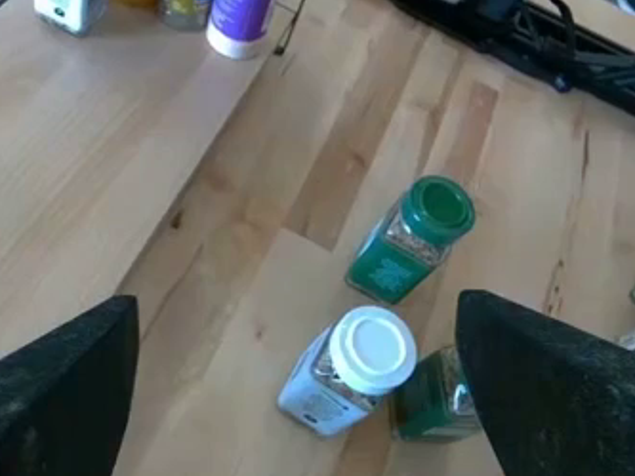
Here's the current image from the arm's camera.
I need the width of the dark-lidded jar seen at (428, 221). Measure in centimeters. My estimate is 4.6 cm.
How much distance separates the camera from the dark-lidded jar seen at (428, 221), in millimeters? I'd estimate 376 mm.
